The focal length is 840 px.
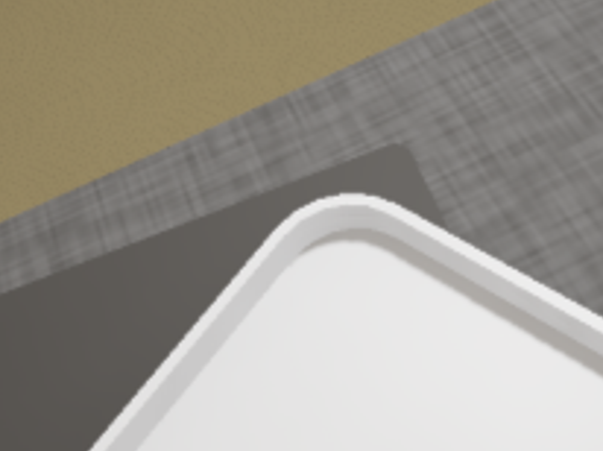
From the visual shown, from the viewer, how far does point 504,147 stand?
0.47 m

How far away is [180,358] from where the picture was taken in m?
0.41

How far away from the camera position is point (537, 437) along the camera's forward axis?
0.38 m

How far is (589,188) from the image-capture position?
1.448 feet

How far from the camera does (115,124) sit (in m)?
1.80

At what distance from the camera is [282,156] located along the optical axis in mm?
495

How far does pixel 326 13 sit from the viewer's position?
1.83 meters
